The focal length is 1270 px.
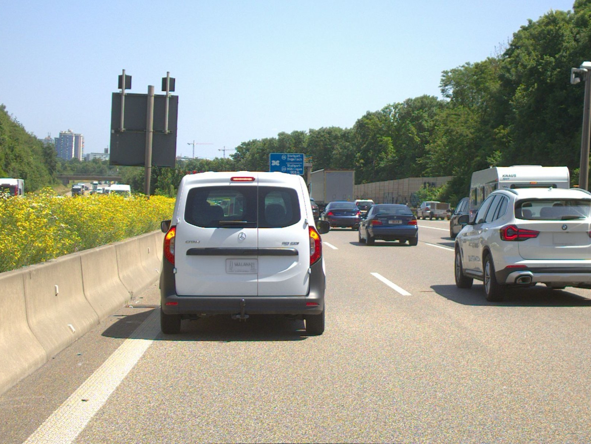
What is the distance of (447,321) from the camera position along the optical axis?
51.5 feet

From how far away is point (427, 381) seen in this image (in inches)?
417

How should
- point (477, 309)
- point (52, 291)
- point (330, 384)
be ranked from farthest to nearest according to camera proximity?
1. point (477, 309)
2. point (52, 291)
3. point (330, 384)

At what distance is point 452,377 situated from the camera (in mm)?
10868

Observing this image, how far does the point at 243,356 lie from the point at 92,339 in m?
2.05

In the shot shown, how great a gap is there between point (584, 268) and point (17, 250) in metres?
8.92

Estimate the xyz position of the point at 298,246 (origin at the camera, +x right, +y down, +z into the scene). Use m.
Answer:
(0.03, 0.25, 12.95)

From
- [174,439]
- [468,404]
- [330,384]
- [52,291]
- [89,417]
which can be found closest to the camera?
[174,439]

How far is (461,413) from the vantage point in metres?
8.96

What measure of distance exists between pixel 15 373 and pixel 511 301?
9854 mm

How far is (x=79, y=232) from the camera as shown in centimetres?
1575

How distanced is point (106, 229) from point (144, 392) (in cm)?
753

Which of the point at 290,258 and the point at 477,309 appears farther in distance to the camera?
the point at 477,309

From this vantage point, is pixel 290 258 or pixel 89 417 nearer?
pixel 89 417

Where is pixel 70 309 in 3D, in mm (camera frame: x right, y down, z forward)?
(-2332, 902, 13113)

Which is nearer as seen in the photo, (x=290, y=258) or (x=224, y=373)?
(x=224, y=373)

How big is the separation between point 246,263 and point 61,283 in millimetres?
1872

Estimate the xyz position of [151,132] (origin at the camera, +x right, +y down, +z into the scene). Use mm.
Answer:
(-3962, -2435, 34750)

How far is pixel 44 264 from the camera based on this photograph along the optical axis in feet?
41.2

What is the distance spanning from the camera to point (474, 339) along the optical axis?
13.8m

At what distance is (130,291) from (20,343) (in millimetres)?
7027

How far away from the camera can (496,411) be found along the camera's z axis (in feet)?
30.2

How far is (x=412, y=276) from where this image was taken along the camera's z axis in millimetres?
24798
